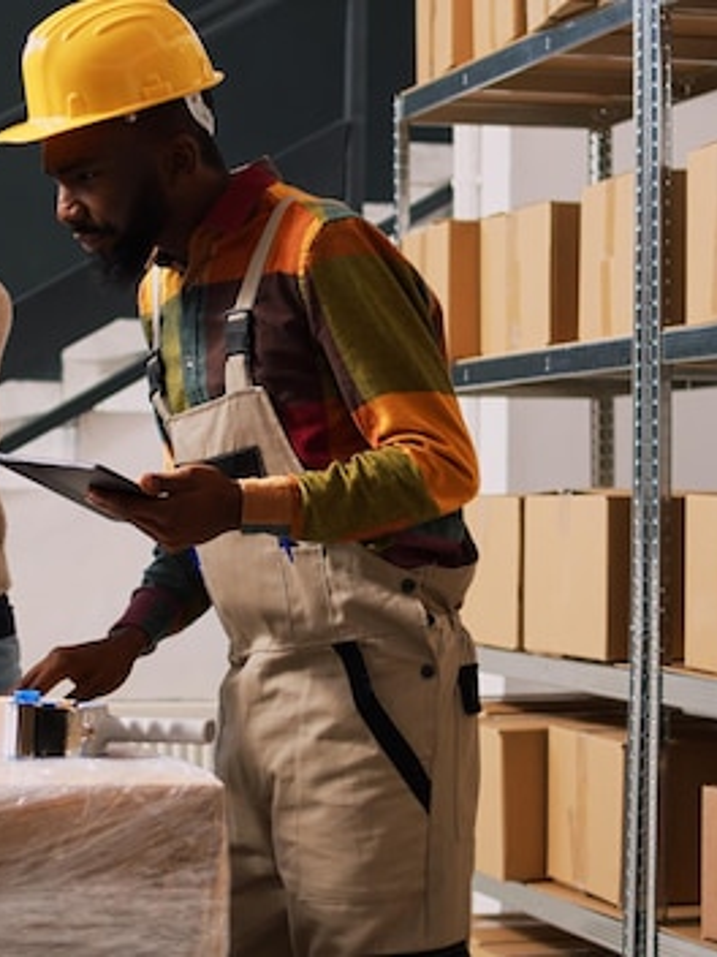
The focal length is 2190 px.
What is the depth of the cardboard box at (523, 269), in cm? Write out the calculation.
Endpoints: (530, 204), (528, 350)
Actual size ≈ 26.3 cm
Size in pixels = √((530 − 528)² + (350 − 204)²) = 146 px
Depth = focal length × actual size / size in pixels = 2190 × 26.3 / 146 = 394.5 cm
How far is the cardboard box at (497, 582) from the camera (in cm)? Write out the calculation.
Endpoints: (494, 495), (492, 647)
Actual size ≈ 28.0 cm
Size in pixels = √((494 − 492)² + (647 − 495)²) = 152 px
Depth = focal length × actual size / size in pixels = 2190 × 28.0 / 152 = 403.4 cm
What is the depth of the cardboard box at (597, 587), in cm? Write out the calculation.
Endpoints: (602, 491), (603, 663)
Actual size ≈ 29.1 cm
Size in pixels = √((603 − 602)² + (663 − 491)²) = 172 px
Depth = focal length × actual size / size in pixels = 2190 × 29.1 / 172 = 370.5 cm
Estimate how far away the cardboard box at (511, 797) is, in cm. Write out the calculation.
Endpoints: (513, 714), (510, 881)
Actual size ≈ 30.0 cm
Size in pixels = √((513 − 510)² + (881 − 714)²) = 167 px
Depth = focal length × actual size / size in pixels = 2190 × 30.0 / 167 = 393.4 cm
